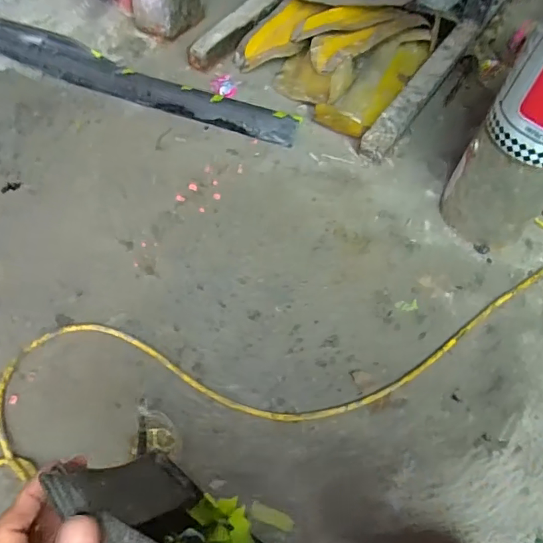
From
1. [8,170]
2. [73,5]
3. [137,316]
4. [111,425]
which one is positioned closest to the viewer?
[111,425]

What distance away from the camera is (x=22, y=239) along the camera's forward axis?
0.830 meters

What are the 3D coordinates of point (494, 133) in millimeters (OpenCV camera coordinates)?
(340, -210, 713)

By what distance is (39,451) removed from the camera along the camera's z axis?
66.9cm

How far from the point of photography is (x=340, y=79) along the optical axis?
3.222 ft

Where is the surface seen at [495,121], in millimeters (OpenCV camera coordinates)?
(340, -228, 709)

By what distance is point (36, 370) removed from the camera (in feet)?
2.357

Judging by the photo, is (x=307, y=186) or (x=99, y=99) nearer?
(x=307, y=186)

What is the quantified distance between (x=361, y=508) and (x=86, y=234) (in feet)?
2.086

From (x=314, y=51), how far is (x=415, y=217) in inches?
17.45

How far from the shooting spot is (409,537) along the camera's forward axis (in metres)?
0.626

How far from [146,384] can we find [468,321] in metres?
0.534

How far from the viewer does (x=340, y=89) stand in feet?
3.285

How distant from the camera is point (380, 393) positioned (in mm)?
717

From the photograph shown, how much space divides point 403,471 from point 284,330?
0.891ft

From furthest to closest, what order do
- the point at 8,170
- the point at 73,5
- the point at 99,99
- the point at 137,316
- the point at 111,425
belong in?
the point at 73,5 > the point at 99,99 > the point at 8,170 > the point at 137,316 > the point at 111,425

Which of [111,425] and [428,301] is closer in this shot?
[111,425]

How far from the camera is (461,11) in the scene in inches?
45.08

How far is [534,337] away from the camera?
78.5 centimetres

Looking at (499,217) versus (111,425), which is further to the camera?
(499,217)

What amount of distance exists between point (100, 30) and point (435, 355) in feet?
3.568

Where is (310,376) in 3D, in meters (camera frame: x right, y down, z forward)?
(0.062, 0.165, 0.732)

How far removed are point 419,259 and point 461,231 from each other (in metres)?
0.106
